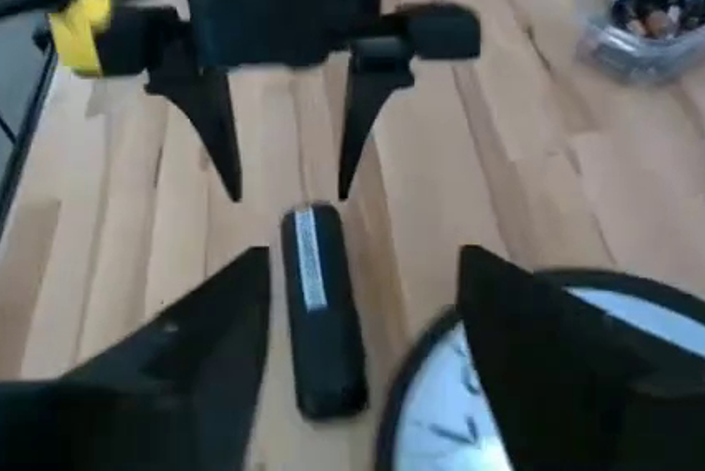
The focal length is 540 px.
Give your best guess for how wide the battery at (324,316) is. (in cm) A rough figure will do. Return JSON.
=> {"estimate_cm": 4}
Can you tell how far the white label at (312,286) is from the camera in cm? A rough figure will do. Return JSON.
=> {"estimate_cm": 33}
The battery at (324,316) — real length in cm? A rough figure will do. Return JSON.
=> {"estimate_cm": 13}
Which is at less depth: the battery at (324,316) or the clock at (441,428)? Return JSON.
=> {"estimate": "clock"}
